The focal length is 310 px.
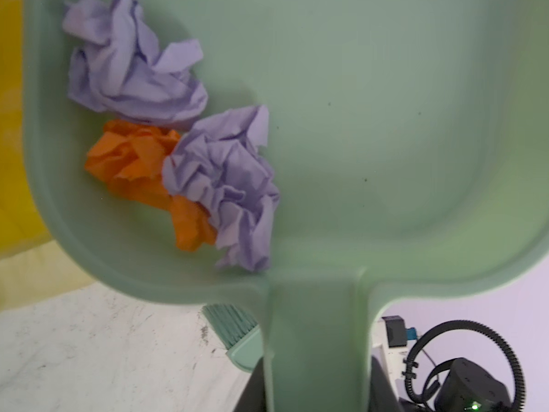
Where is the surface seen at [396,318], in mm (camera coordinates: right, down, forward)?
(159, 136, 383)

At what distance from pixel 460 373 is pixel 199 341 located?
35.9 centimetres

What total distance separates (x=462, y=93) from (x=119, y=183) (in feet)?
0.368

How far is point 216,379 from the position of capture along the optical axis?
0.505 metres

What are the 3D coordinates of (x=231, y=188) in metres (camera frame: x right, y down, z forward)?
(-0.012, -0.005, 0.099)

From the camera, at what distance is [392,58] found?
3.81 inches

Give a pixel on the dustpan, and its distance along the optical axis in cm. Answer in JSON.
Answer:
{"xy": [411, 119], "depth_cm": 9.8}

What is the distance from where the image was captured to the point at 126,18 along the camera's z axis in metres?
0.095

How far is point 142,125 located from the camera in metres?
0.104

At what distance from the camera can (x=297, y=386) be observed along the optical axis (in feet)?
0.241

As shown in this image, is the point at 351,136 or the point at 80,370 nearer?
the point at 351,136

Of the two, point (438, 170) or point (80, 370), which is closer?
point (438, 170)

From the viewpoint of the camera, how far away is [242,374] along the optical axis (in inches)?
22.02

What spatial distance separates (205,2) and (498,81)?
97 millimetres

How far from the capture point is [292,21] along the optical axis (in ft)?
0.330

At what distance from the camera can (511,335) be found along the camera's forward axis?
2.085 ft

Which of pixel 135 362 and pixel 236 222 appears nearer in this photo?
pixel 236 222
